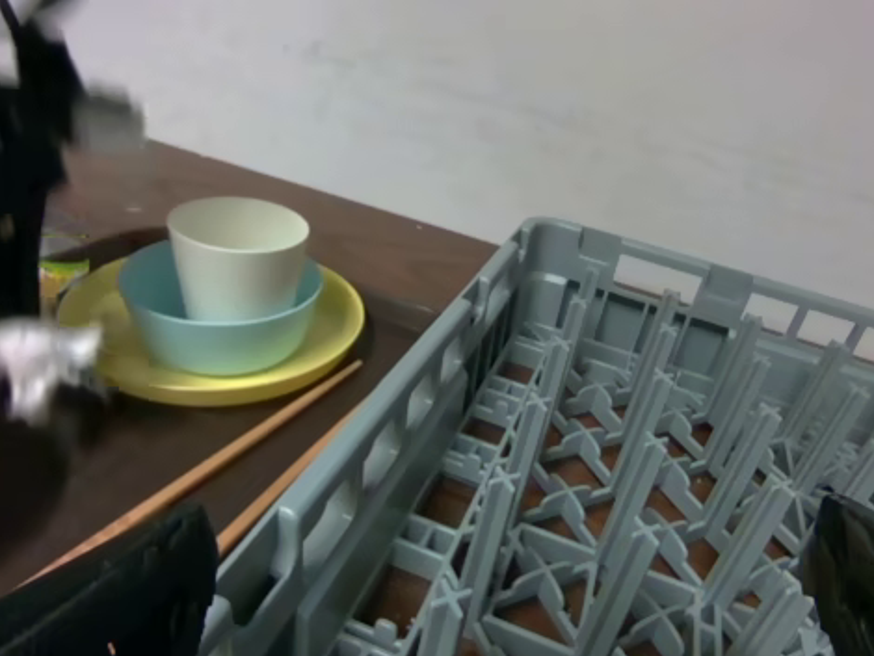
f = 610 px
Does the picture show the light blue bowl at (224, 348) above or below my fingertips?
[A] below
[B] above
B
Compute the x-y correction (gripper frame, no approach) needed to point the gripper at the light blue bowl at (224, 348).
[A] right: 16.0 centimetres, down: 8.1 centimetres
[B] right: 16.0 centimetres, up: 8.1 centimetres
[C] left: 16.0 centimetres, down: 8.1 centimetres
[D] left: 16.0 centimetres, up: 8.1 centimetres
C
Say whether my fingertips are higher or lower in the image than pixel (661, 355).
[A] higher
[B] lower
B
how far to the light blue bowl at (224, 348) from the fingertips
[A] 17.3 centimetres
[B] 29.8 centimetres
B
